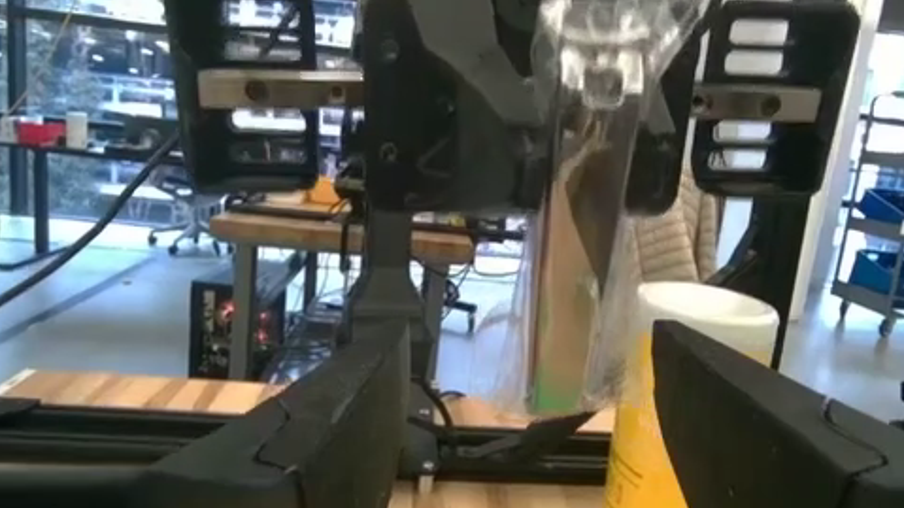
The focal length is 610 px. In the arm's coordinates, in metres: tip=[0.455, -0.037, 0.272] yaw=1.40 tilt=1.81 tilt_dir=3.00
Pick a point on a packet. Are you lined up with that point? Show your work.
Packet: at (591, 178)
Where the gripper would land if it went straight down: (541, 347)
Error right in the image: about 0.004 m
Error up in the image: about -0.004 m
Image right, in the arm's axes = (cos(yaw), sin(yaw)) = (cos(1.40), sin(1.40)) = (0.170, 0.985)
Image up, in the arm's axes = (-sin(yaw), cos(yaw)) = (-0.985, 0.170)
Move = error right * image right + error up * image up = 0.004 * (0.170, 0.985) + (-0.004) * (-0.985, 0.170) = (0.005, 0.003) m
Goal = tip + move = (0.455, -0.037) + (0.005, 0.003) = (0.460, -0.034) m
Distance to move = sqrt(0.005^2 + 0.003^2) = 0.006 m
Lined up (within 0.02 m)? 0.006 < 0.02, so yes
